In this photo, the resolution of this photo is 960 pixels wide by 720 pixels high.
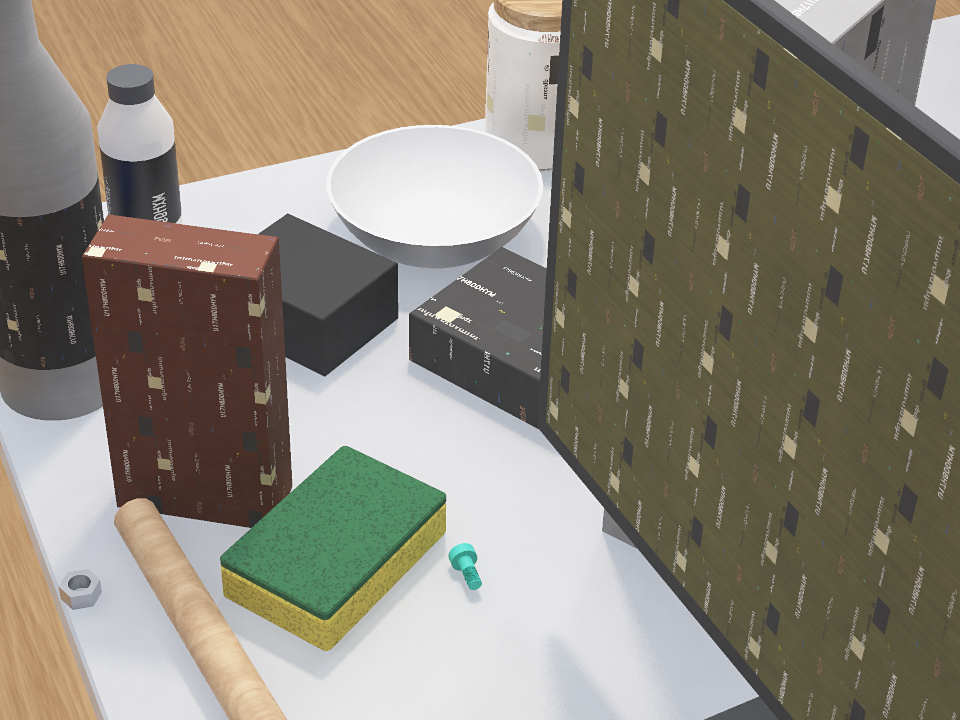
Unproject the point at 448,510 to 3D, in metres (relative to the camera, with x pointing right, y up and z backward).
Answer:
(-0.018, -0.087, -1.056)

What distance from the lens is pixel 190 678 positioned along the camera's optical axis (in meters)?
0.95

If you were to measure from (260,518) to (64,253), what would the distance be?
18.7 centimetres

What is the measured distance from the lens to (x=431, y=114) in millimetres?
2563

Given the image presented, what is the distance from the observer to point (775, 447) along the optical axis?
2.455ft

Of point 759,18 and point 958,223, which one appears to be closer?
point 958,223

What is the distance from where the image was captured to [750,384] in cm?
75.2

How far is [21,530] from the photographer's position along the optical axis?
1.91 meters

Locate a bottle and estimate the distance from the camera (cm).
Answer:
(138, 149), 119.3 cm

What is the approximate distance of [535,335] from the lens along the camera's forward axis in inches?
44.16

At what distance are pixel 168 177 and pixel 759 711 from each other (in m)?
0.55

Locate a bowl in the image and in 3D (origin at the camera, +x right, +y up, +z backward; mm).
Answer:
(434, 194), at (-32, 117, -1294)

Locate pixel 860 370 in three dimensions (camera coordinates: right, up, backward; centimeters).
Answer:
(14.1, -0.4, -67.7)

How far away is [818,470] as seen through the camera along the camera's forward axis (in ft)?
2.37

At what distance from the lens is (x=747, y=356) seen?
2.453 ft

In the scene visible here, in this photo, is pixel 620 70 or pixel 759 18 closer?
pixel 759 18

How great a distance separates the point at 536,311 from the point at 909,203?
0.53 meters

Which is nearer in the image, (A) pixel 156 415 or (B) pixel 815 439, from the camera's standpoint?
(B) pixel 815 439

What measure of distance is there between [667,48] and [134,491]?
0.45m
